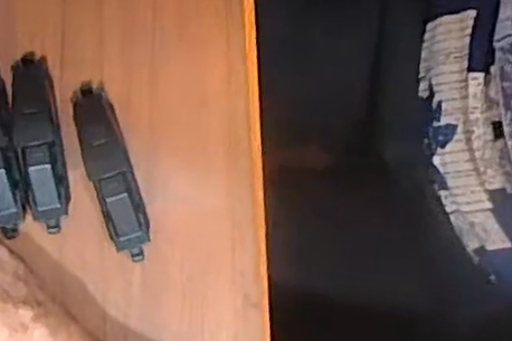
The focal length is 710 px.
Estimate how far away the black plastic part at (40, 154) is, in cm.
32.5
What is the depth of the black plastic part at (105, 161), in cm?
32.1
